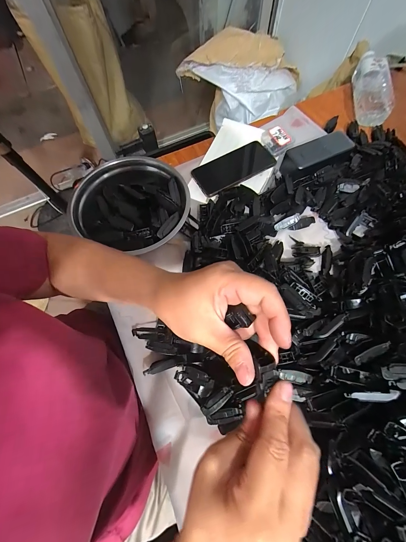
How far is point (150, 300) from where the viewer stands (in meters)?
0.203

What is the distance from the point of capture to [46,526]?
0.490 feet

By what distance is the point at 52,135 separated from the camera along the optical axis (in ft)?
4.315

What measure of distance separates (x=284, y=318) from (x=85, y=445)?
0.660 ft

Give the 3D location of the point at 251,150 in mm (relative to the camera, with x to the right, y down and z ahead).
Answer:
(107, -264, 492)

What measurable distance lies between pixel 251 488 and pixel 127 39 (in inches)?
91.68

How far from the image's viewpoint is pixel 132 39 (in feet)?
5.145

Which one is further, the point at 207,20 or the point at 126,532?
the point at 207,20

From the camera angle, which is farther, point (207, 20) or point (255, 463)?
point (207, 20)

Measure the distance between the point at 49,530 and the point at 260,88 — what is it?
1.201m

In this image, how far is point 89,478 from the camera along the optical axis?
18.6cm

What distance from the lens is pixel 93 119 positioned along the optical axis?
44.21 inches

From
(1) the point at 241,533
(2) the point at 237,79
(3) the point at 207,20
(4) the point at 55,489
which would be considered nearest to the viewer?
(1) the point at 241,533

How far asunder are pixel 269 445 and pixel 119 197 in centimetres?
39.7

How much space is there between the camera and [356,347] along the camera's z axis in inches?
11.40

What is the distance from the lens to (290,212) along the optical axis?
420mm

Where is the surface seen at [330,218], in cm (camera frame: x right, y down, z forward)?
(23.4, -9.6, 41.1)

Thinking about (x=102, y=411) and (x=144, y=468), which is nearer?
(x=102, y=411)

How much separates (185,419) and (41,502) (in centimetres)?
18.7

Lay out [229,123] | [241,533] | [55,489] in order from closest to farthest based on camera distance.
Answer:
[241,533] < [55,489] < [229,123]

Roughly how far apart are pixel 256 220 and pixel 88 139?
1.316m

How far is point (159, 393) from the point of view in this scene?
1.061ft

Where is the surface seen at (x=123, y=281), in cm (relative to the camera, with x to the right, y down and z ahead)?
(-8.5, 1.1, 23.8)
